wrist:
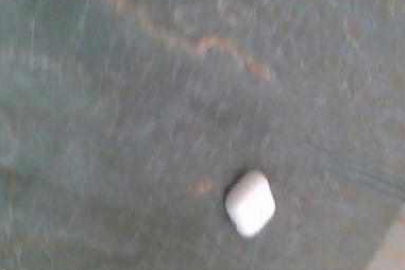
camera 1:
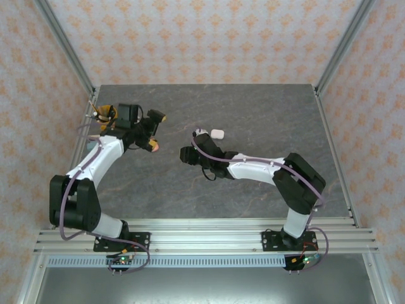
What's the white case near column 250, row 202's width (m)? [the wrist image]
roughly 0.044 m
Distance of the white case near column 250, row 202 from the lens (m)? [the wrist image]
The white case near column 250, row 202 sits about 0.349 m away.
